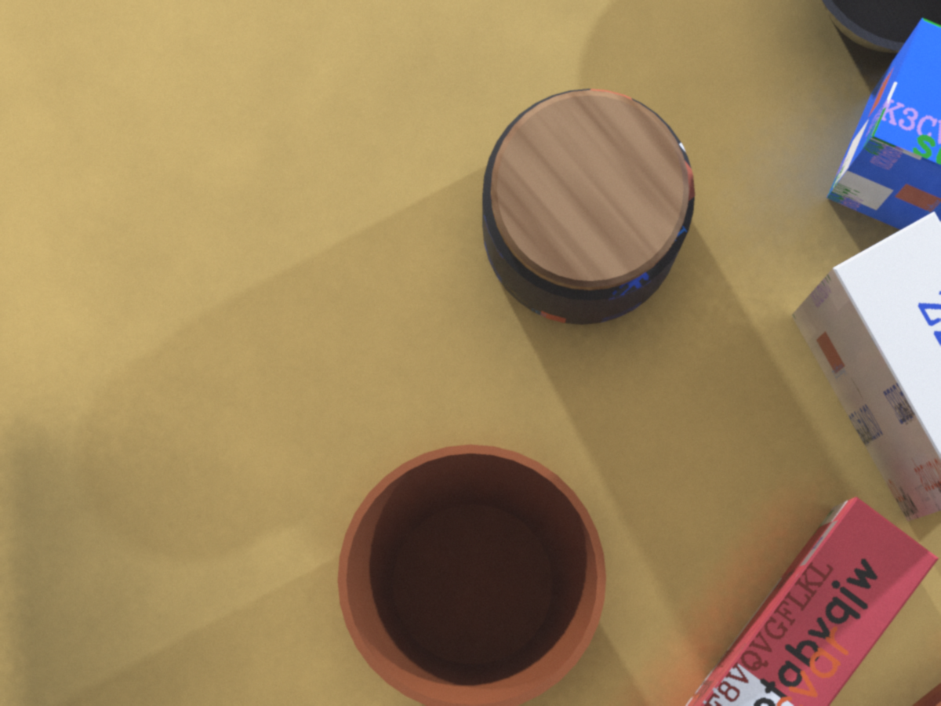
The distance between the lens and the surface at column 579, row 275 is 1.46 m.
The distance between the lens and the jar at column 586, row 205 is 1.46 m.
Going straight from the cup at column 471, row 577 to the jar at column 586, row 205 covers 0.18 m.
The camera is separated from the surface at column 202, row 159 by 1.59 m.
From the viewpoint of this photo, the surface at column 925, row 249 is 1.40 m away.
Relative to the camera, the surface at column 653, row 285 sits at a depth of 1.52 m.
